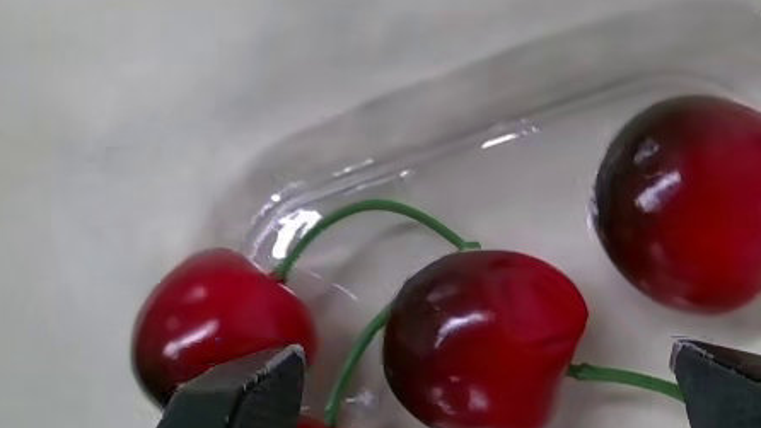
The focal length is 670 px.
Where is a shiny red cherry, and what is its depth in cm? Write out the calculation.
Pixel: (703, 195)
Opposite edges: (645, 294), (751, 109)
Apparent size = √((751 − 645)² + (294 − 109)²) = 213 px
Physical size ≈ 3.2 cm
Distance = focal length × physical size / apparent size = 670 × 3.2 / 213 = 10.1 cm
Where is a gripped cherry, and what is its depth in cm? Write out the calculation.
Pixel: (215, 311)
Opposite edges: (134, 342), (294, 295)
Apparent size = √((294 − 134)² + (342 − 295)²) = 167 px
Physical size ≈ 2.8 cm
Distance = focal length × physical size / apparent size = 670 × 2.8 / 167 = 11.2 cm
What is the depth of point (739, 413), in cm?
8.5
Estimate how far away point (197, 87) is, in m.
0.14
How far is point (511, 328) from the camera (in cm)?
9.9
